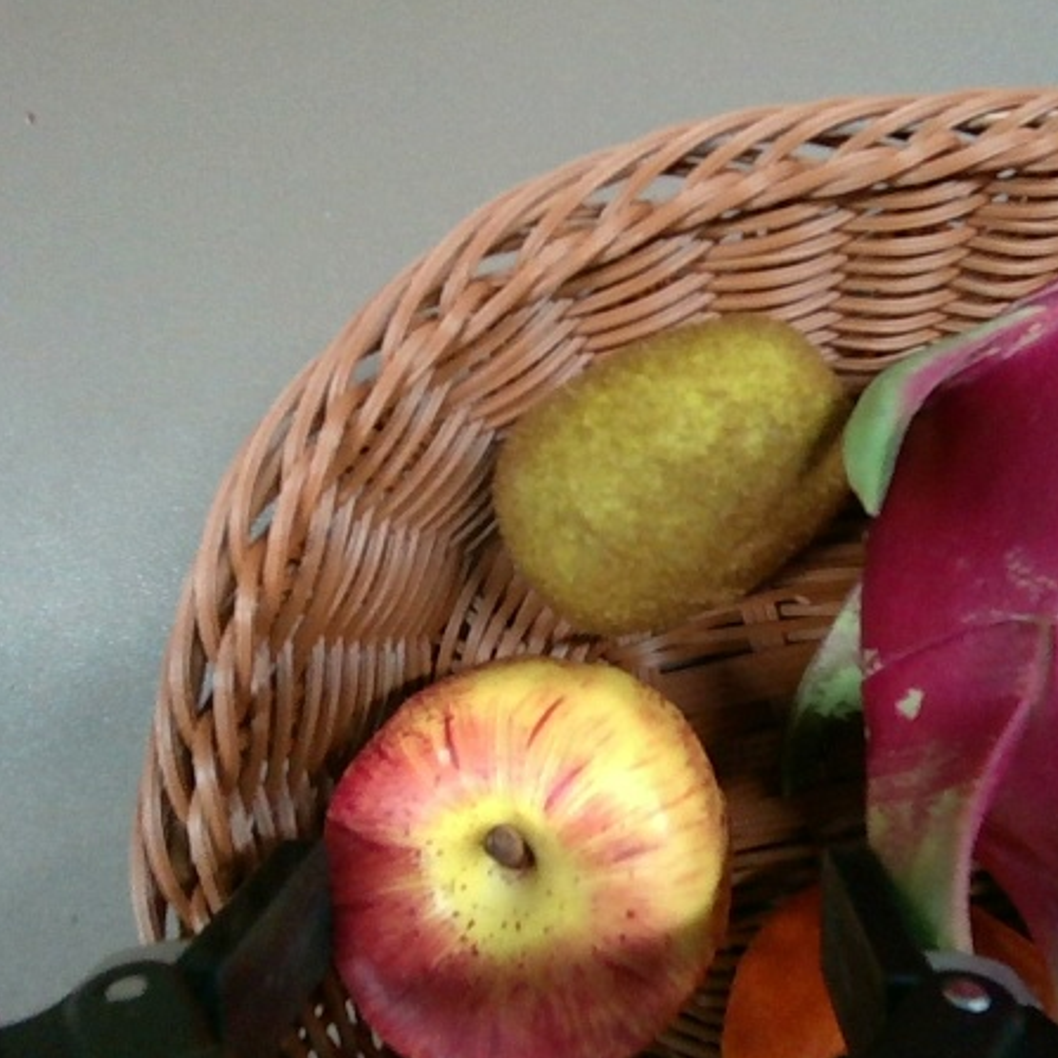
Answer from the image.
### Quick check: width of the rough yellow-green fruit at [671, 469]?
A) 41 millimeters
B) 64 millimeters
B

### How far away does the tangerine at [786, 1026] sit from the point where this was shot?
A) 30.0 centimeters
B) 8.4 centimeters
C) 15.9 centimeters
C

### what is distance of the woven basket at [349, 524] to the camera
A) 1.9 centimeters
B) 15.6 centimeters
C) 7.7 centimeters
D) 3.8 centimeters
B

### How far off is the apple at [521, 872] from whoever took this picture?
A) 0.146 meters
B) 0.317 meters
A

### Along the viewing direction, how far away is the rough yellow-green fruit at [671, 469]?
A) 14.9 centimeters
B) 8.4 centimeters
A

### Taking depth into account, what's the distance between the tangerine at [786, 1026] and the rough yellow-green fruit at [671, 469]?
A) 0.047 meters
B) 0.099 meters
B

